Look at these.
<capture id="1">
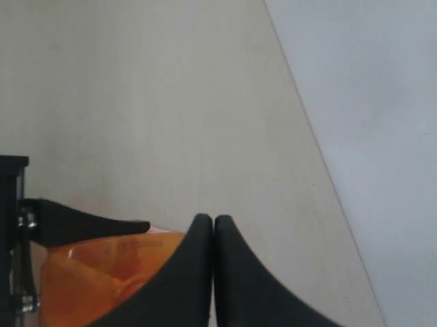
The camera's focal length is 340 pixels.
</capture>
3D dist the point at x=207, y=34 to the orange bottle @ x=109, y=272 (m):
0.43
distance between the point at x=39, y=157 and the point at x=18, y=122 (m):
0.04
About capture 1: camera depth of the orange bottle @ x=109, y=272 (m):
0.16
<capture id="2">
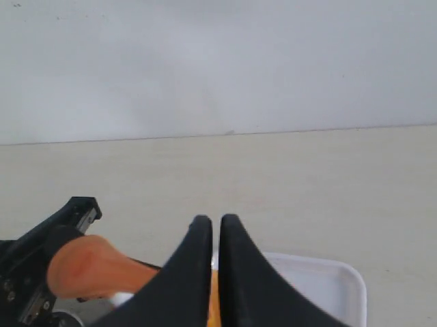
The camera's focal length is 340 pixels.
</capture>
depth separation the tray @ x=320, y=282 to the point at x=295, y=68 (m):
0.11
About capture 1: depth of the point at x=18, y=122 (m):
0.34
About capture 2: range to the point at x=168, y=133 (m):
0.71
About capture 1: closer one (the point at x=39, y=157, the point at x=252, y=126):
point at x=39, y=157
